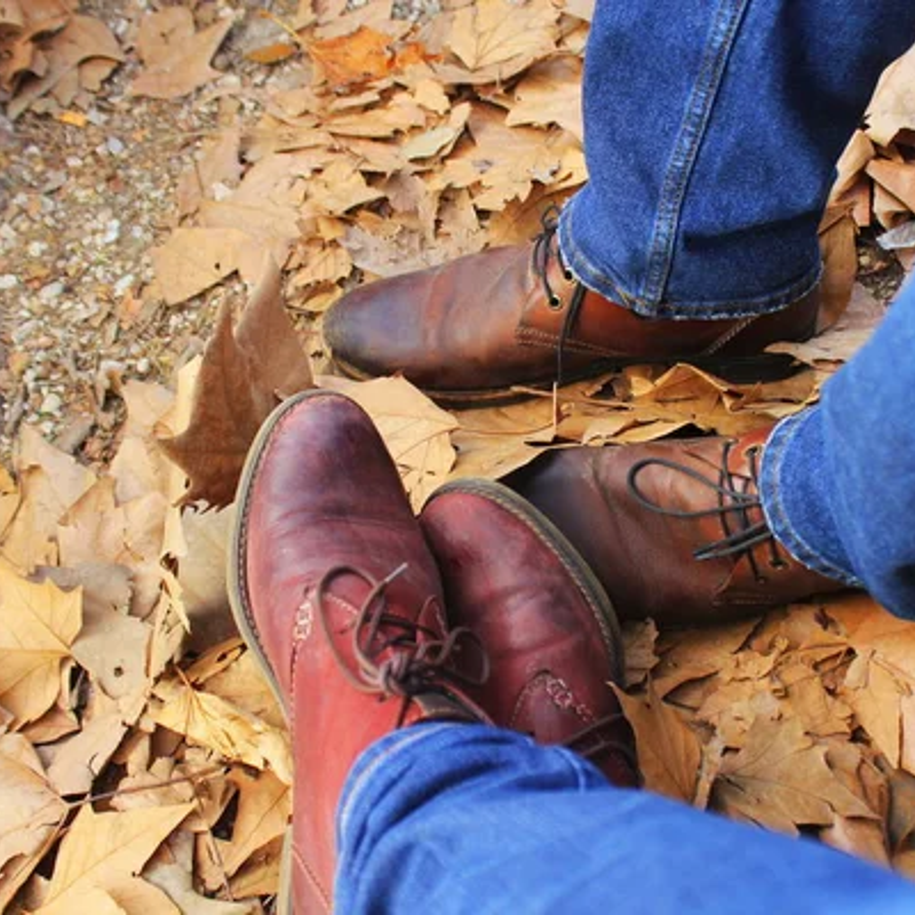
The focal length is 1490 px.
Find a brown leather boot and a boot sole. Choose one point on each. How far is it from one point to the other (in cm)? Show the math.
Brown leather boot: at (531, 328), depth ~ 93.2 cm
Boot sole: at (531, 390), depth ~ 96.6 cm
Difference in the image plane ~ 3.7 cm
Depth difference = 96.6 - 93.2 = 3.4 cm
Distance = sqrt(difference in the image plane**2 + depth difference**2) = sqrt(3.7**2 + 3.4**2) = 5.0 cm
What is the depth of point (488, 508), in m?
0.859
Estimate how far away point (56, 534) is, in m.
0.952
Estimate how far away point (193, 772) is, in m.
0.857
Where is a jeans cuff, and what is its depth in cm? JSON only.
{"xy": [671, 307], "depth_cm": 85.7}
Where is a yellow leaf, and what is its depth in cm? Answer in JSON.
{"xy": [14, 643], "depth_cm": 88.7}
